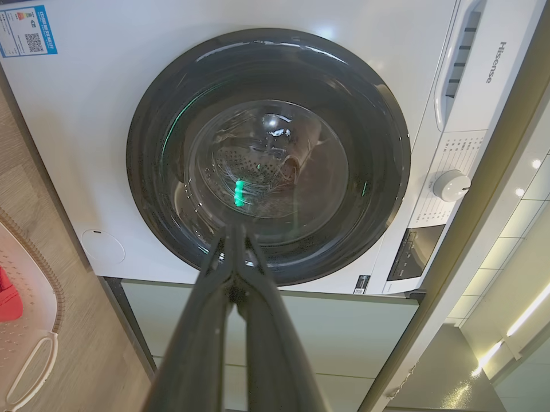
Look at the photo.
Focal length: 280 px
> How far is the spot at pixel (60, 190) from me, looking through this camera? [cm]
Approximately 54.9 centimetres.
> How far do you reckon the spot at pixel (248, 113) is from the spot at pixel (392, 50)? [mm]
Approximately 221 millimetres.
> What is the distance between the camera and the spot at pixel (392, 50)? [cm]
Approximately 38.7 centimetres.
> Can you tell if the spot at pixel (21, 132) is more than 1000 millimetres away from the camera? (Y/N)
N.
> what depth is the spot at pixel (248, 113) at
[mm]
Approximately 455 millimetres.
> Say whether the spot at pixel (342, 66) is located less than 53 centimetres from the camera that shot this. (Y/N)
Y.
